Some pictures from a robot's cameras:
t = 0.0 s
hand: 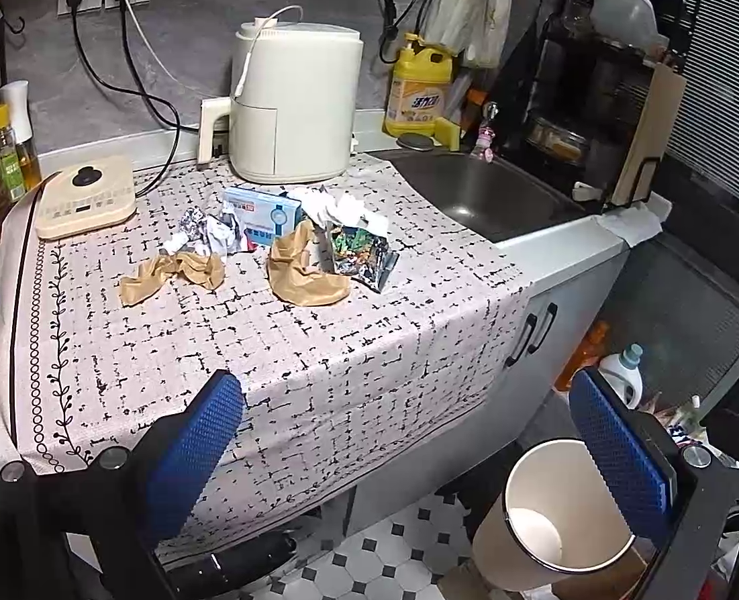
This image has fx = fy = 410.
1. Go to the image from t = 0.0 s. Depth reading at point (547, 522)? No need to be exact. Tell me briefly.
Maybe 27 inches.
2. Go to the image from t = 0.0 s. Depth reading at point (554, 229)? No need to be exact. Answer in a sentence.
It's roughly 26 inches from the lens.
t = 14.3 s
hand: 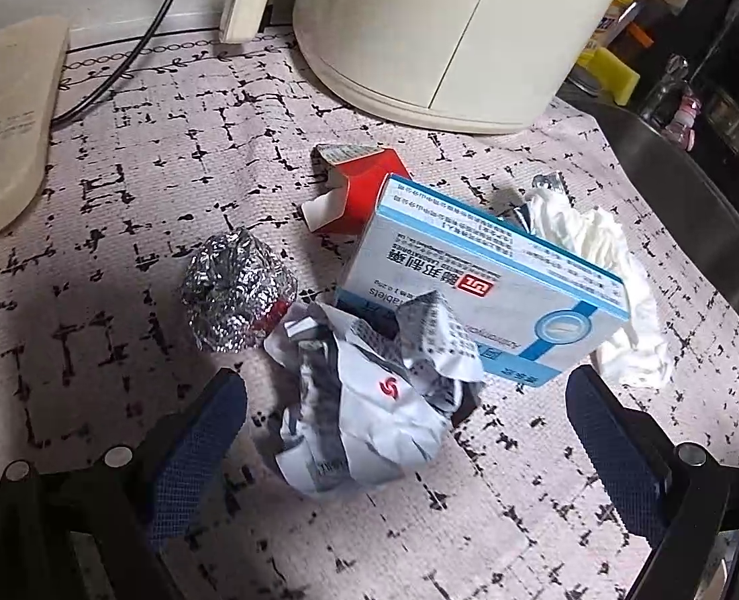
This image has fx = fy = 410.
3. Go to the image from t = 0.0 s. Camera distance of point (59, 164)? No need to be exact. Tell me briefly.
Around 23 inches.
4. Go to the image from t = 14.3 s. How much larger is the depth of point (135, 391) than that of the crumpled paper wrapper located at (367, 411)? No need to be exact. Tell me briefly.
1 inch, approximately.
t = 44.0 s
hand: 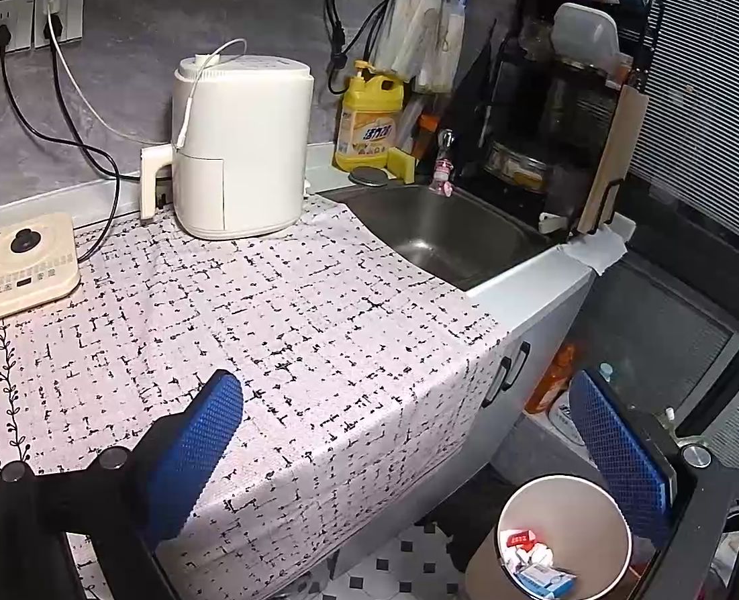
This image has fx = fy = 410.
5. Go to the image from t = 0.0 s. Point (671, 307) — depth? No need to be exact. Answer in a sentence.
I'd estimate 33 inches.
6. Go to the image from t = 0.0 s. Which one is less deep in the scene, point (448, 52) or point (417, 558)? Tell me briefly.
Going with point (448, 52).
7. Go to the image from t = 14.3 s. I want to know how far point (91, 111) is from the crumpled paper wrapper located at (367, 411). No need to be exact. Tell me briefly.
roughly 10 inches
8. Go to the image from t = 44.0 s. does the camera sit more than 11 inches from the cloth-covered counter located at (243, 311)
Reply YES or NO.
YES
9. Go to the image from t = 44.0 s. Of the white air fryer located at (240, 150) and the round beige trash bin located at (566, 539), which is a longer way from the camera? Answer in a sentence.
The farther one is the round beige trash bin.
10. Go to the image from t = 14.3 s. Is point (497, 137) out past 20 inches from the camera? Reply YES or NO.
NO
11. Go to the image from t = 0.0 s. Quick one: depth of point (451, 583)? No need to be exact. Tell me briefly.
Around 35 inches.
